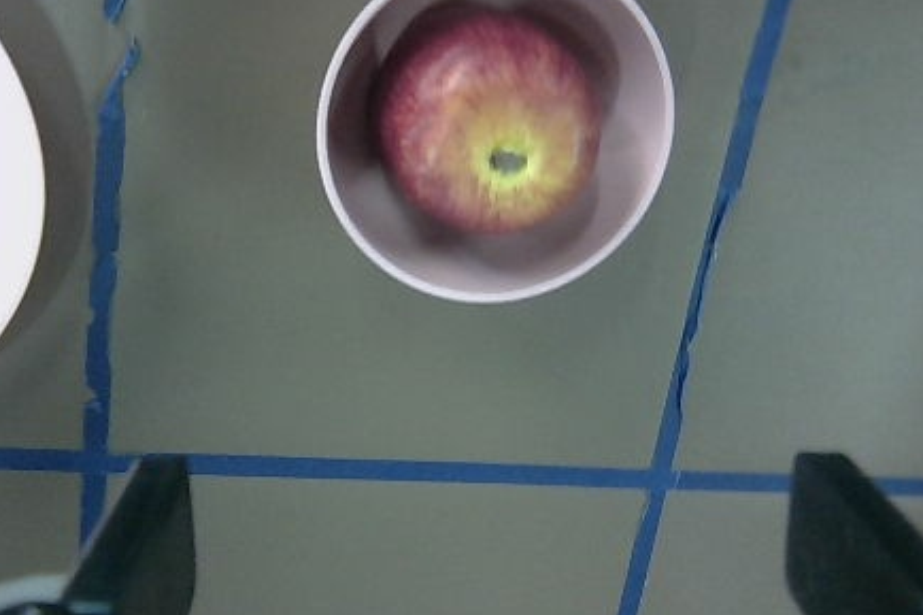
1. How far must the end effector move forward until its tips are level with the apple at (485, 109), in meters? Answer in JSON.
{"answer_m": 0.159}
